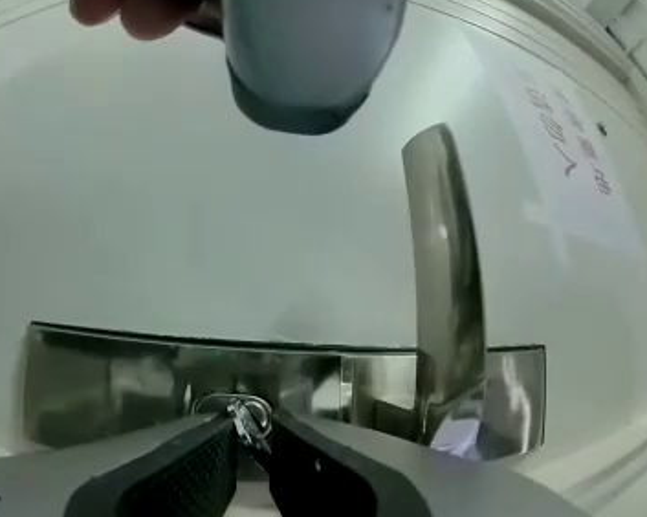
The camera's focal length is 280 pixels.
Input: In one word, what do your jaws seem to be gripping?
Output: Key
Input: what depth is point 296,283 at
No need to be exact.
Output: It's roughly 15 cm from the lens.
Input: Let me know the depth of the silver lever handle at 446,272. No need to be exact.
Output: I'd say 10 cm.
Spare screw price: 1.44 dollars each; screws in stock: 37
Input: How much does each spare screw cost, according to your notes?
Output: Each spare screw costs 1.44 dollars.
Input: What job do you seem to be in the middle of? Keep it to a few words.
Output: Unlocking a door
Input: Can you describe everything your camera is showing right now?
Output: I see a pale door with a long shiny metal plate and a silver lever handle, and my dark gripper jaws are holding a small metal item at the lock. Fingertips and a rounded, grey-white object with a dark lower edge show at the top. A paper with dark handwritten-looking characters is stuck up on the right.
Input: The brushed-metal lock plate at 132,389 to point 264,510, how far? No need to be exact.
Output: Around 9 cm, point to point.
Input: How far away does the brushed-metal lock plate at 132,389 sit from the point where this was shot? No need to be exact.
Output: Approximately 10 cm.
